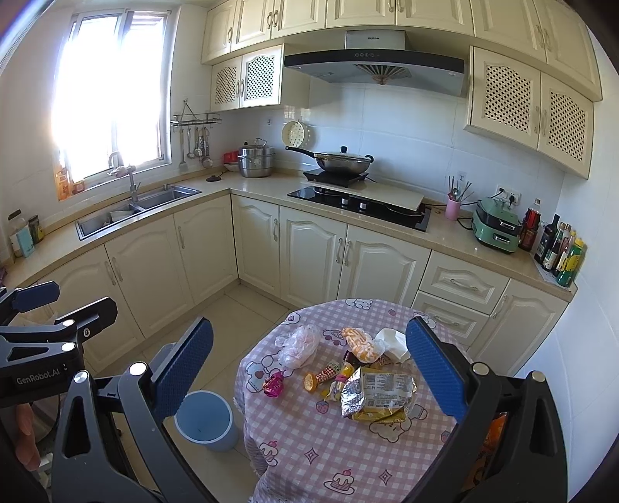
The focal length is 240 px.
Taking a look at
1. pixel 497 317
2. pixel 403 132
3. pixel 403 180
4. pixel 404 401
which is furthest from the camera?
pixel 403 180

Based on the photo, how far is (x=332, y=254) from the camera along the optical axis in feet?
4.00

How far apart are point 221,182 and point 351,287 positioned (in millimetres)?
1121

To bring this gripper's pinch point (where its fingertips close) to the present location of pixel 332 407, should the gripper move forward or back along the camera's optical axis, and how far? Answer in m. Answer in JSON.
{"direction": "forward", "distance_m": 0.270}

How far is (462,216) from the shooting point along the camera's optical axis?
122.2 centimetres

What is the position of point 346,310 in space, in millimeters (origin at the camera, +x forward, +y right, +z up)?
(656, 104, -165)

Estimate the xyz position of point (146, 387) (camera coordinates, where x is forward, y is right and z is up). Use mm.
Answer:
(62, -60, -50)

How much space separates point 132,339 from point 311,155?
147.7 cm

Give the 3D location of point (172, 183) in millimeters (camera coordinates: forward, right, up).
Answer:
(1557, -1043, 518)

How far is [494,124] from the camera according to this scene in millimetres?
727

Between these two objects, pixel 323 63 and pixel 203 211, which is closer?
pixel 323 63

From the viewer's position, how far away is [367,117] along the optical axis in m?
1.33

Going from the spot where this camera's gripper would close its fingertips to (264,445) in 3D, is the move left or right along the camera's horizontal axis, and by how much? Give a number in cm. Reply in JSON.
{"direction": "left", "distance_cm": 8.2}

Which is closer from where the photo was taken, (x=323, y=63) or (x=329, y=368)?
(x=329, y=368)

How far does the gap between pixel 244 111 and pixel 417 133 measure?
1452 millimetres

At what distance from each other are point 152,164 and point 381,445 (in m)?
2.02

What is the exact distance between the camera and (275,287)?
5.205ft

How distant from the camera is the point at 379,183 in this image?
4.531 ft

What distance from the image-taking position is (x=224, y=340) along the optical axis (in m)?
1.34

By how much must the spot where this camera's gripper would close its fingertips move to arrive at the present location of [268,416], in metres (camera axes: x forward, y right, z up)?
(0.244, -0.080, -0.279)

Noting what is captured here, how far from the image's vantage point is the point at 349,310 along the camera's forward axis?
0.65 meters

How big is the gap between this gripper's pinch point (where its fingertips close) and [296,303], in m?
1.44

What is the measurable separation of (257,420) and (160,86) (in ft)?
6.74

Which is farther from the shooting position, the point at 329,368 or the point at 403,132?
the point at 403,132

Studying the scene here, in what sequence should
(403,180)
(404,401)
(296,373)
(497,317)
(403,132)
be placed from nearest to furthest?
(404,401) → (296,373) → (497,317) → (403,132) → (403,180)

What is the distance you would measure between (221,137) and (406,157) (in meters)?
1.50

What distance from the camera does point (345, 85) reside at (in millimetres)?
1300
